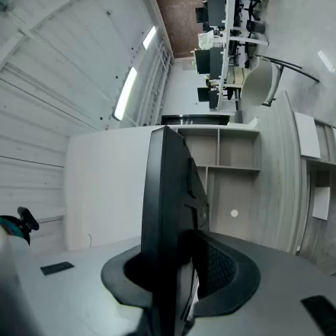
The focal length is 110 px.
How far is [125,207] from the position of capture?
2.414ft

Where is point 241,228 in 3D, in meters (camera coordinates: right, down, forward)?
(0.397, 0.342, 0.506)

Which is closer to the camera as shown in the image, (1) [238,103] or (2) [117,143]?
(2) [117,143]

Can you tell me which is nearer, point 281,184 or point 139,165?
point 281,184

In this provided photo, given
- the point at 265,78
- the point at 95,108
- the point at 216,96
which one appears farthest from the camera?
the point at 216,96

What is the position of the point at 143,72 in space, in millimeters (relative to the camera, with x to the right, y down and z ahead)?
(-760, -2640, 2716)

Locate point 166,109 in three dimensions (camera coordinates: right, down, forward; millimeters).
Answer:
(-89, -1947, 3617)

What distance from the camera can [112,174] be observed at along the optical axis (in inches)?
32.32

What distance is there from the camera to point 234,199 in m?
0.552

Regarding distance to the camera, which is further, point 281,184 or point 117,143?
point 117,143

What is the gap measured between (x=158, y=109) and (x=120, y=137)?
3134mm

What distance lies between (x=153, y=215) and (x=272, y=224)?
48.6cm

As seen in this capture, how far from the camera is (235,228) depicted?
1.695ft

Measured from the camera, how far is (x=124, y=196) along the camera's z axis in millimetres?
754

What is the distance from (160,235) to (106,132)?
1.073 m

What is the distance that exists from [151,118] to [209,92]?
185.3 cm

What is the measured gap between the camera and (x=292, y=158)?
0.236 m

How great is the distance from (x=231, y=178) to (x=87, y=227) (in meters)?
1.138

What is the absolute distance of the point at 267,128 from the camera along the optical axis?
40.3 centimetres

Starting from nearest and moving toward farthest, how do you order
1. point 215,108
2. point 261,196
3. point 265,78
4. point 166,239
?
1. point 166,239
2. point 261,196
3. point 265,78
4. point 215,108

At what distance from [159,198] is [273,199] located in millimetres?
481

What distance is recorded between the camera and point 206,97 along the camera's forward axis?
2853 millimetres

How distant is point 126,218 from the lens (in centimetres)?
71.9
